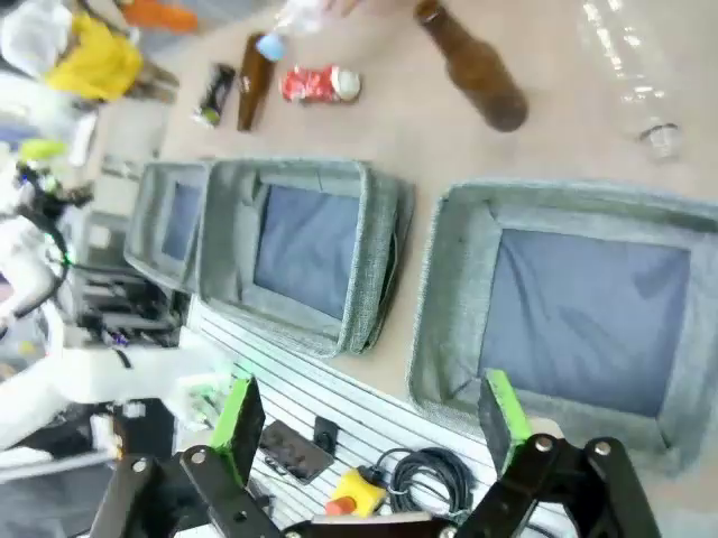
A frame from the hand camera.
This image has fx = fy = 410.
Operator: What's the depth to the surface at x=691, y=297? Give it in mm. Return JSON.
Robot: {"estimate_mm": 284}
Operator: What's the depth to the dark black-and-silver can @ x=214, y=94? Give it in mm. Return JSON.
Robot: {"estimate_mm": 734}
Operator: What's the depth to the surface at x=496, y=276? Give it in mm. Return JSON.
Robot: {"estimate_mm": 408}
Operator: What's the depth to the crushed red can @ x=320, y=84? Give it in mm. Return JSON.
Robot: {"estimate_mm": 532}
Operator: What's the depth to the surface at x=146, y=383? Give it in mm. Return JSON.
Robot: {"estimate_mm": 800}
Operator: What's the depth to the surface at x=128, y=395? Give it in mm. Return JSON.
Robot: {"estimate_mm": 764}
